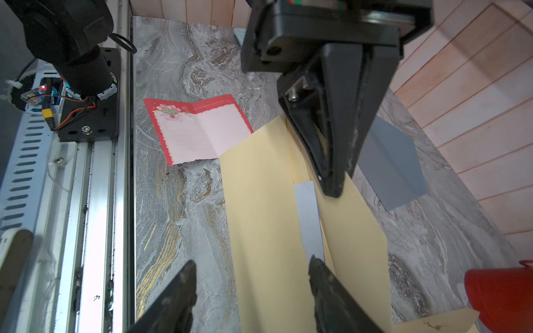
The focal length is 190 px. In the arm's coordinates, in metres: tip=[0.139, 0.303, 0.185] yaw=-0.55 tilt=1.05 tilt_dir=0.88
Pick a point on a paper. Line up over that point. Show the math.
Paper: at (200, 128)
Spot straight below the gripper: (223, 283)
Offset right in the picture ~ -0.067 m
Offset up in the picture ~ 0.224 m
Picture right, in the arm's axes = (cos(yaw), sin(yaw)) = (cos(-0.55), sin(-0.55)) = (0.853, -0.523)
Picture up, in the arm's axes = (-sin(yaw), cos(yaw)) = (0.523, 0.853)
Move = offset right * picture right + offset up * picture up = -0.067 * (0.853, -0.523) + 0.224 * (0.523, 0.853) = (0.060, 0.226) m
New position = tip + move = (0.139, 0.303) + (0.060, 0.226) = (0.199, 0.529) m
Distance to move = sqrt(0.060**2 + 0.226**2) = 0.234 m
Lined up already (within 0.02 m)? 0.234 >= 0.02, so no
